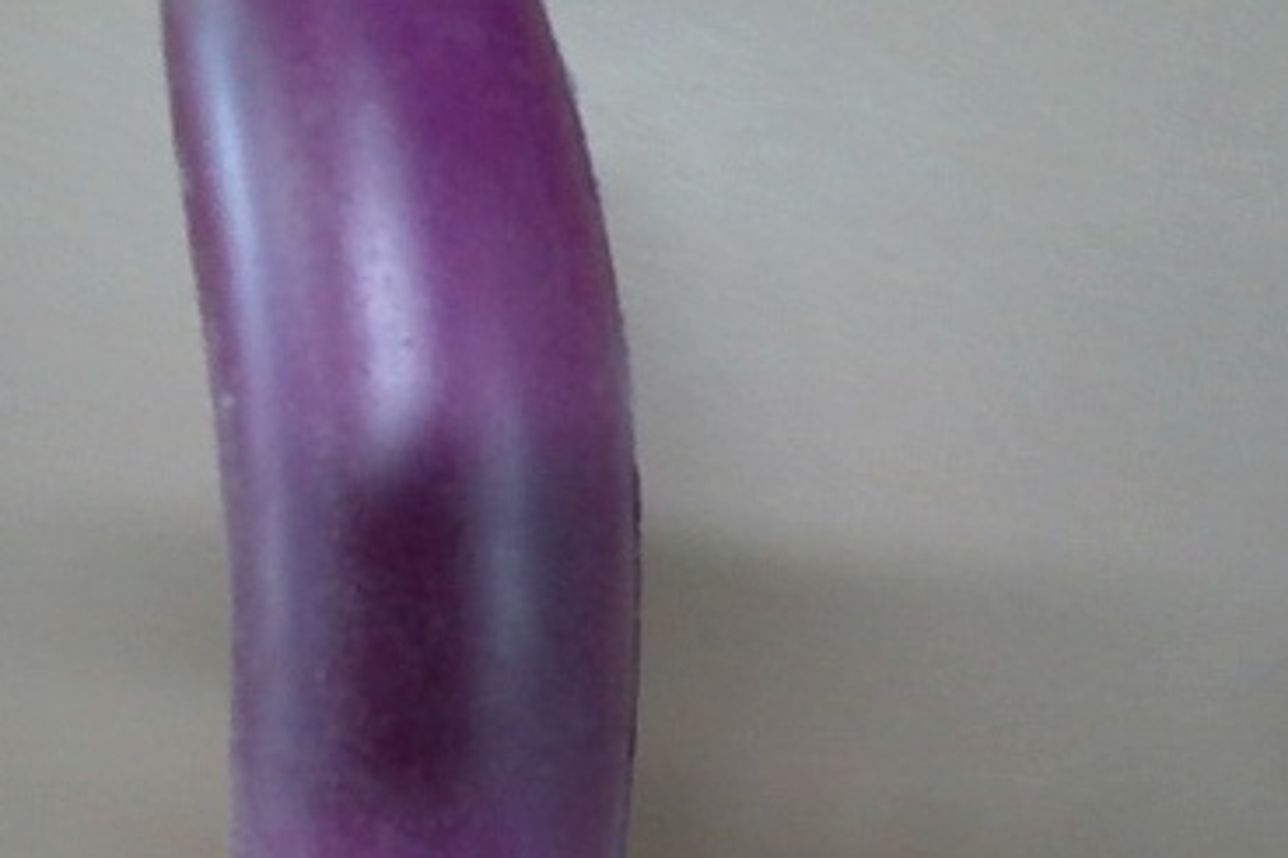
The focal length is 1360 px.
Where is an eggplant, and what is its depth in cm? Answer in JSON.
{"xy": [390, 187], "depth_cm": 10.6}
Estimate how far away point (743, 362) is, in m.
0.251
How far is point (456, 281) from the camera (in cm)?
10.8
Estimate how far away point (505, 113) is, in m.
0.110
